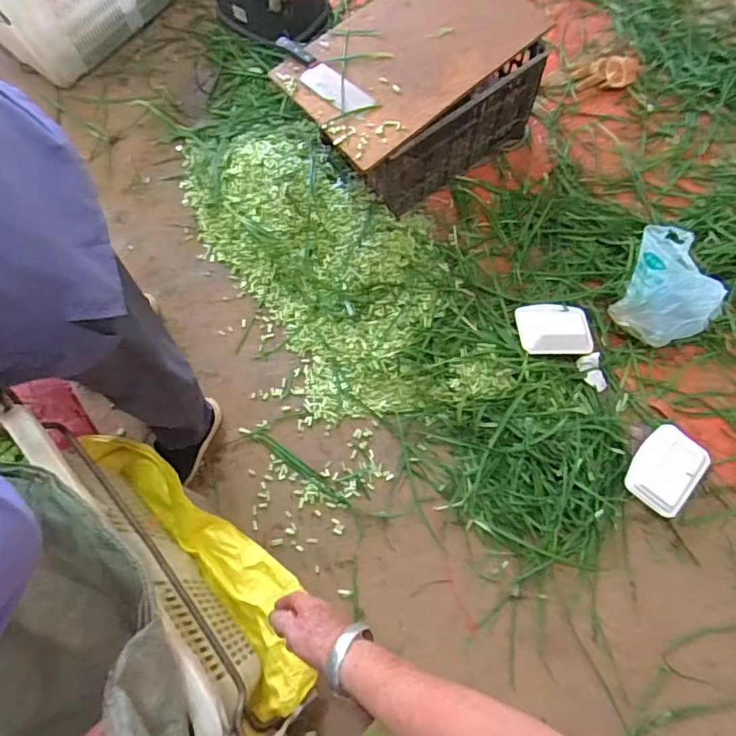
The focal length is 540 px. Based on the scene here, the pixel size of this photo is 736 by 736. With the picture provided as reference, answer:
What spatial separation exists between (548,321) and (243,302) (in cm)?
71.4

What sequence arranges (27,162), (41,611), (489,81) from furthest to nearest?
(489,81), (27,162), (41,611)

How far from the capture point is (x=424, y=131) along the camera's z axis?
1124 mm

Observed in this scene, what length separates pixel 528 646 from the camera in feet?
3.42

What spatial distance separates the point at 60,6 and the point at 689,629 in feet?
6.49

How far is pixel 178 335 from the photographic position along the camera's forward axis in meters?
1.29

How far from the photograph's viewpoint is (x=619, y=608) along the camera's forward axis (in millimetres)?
1065

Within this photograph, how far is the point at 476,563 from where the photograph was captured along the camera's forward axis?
3.630ft

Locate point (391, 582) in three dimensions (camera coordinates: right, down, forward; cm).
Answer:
(4.9, 44.0, 109.9)

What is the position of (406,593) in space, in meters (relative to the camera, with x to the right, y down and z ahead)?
(0.077, 0.458, 1.090)

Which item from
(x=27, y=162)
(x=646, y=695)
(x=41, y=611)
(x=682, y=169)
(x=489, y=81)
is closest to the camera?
(x=41, y=611)

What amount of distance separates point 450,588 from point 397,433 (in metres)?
0.34

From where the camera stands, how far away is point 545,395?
3.804ft

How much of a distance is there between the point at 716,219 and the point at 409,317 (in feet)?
2.56

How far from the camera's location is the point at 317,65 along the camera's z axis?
1.14 m

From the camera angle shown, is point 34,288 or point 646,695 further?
point 646,695

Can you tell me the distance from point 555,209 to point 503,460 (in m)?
0.61

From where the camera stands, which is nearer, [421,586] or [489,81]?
[421,586]

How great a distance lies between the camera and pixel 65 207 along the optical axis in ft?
1.72

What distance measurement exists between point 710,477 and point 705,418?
125 mm

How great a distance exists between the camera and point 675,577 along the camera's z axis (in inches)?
42.14

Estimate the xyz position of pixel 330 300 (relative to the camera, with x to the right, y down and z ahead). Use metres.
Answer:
(-0.088, -0.158, 1.264)
